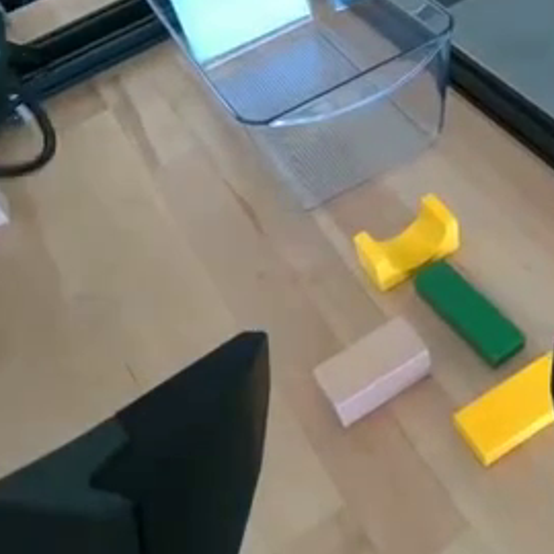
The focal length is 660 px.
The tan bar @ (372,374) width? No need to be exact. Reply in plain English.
36mm wide.
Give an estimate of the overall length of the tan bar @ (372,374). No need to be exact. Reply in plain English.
61mm end to end.
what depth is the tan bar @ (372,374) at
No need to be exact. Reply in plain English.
The depth is 360mm.
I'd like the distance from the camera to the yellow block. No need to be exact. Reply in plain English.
346mm from the camera.
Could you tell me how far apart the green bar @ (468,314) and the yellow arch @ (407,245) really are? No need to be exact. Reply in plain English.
Close to 65mm.
